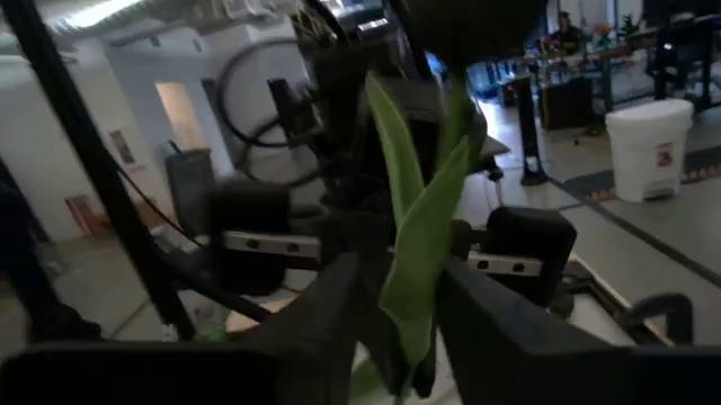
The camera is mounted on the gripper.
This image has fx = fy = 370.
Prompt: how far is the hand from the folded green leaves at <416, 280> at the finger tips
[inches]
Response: about 0.4 inches

